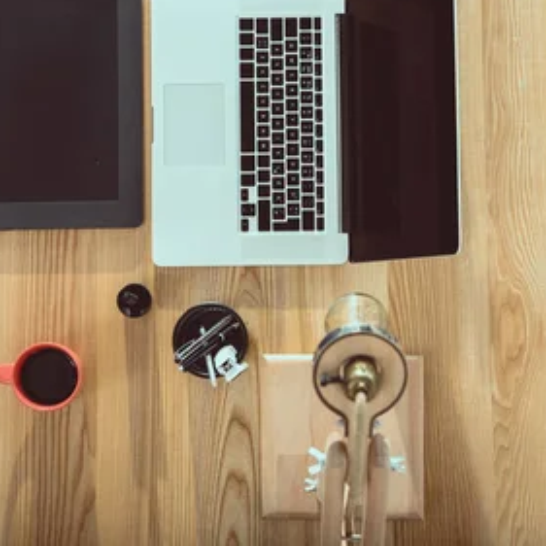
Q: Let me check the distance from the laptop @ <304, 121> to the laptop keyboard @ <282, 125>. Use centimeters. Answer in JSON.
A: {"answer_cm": 2.7}
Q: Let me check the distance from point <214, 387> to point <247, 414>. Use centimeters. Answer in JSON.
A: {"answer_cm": 5.4}
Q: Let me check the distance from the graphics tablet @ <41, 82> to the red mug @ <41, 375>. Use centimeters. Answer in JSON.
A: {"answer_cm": 36.7}
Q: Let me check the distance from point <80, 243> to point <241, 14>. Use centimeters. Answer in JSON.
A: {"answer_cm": 35.8}
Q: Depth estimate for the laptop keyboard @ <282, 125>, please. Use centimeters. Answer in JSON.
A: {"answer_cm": 139.3}
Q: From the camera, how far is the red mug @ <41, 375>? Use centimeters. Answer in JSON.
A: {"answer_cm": 135.7}
